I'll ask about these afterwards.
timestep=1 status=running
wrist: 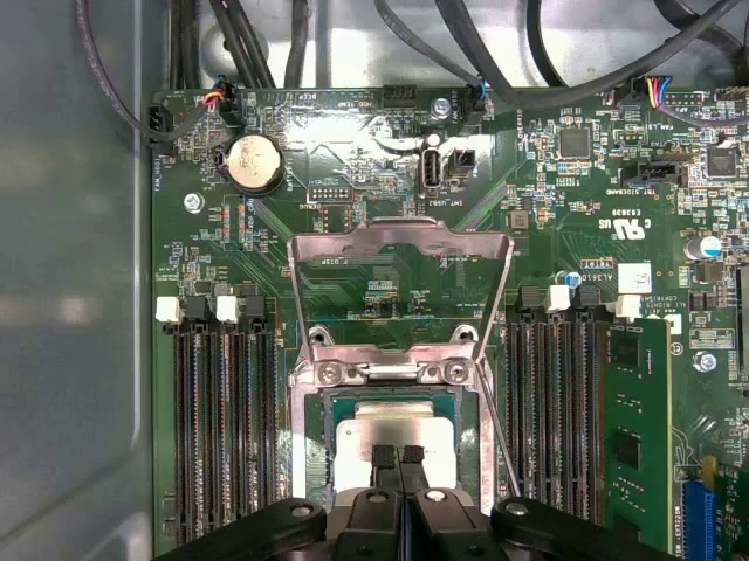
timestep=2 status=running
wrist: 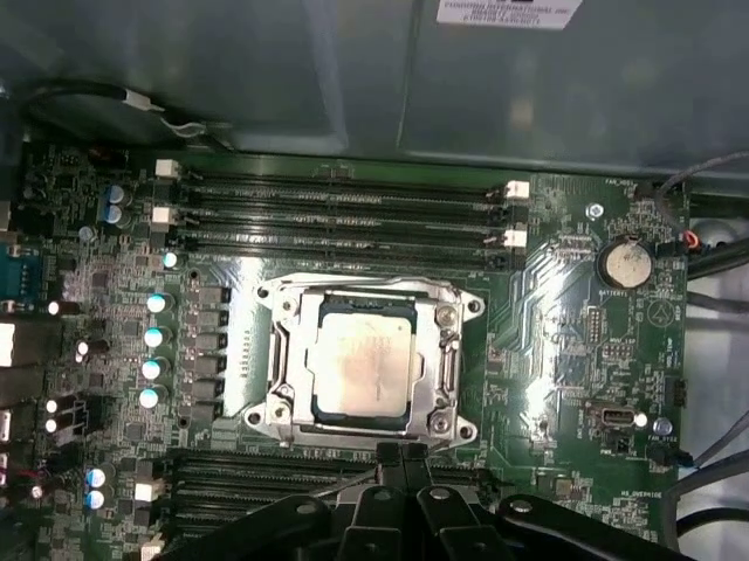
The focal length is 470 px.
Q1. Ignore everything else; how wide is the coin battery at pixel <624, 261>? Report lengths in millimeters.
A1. Around 24 mm across.

